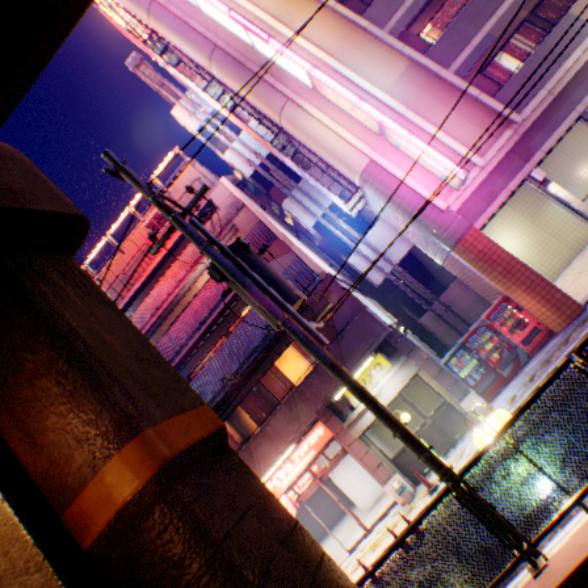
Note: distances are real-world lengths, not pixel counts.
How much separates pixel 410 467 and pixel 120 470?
12414mm

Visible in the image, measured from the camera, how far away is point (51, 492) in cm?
364

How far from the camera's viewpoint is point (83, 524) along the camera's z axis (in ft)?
11.6

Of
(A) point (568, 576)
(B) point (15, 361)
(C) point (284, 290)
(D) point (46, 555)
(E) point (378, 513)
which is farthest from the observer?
(E) point (378, 513)

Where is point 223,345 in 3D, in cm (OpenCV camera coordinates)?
(-290, 207, 1752)

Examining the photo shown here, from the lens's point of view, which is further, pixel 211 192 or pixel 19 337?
pixel 211 192

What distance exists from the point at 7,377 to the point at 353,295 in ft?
44.2

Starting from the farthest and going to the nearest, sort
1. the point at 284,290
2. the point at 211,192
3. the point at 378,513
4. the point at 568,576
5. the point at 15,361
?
the point at 211,192 > the point at 378,513 > the point at 284,290 > the point at 568,576 > the point at 15,361

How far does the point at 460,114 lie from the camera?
50.2ft

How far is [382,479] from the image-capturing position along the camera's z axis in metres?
15.6

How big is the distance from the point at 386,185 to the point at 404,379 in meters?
7.31

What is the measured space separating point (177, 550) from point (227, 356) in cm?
1381

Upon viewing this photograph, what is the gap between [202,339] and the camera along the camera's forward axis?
20.2 meters

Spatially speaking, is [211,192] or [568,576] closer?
[568,576]

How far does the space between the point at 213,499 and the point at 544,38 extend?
20.1m

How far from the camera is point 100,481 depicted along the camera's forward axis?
3.53 meters

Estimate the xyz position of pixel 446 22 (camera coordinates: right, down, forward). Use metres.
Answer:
(6.48, -11.51, 17.00)

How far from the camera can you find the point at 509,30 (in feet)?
52.7

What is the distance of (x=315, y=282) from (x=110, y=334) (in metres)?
11.6

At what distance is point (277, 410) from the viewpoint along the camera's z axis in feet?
51.7

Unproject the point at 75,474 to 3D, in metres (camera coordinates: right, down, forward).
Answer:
(-1.81, 1.48, 3.59)

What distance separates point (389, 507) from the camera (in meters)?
16.2
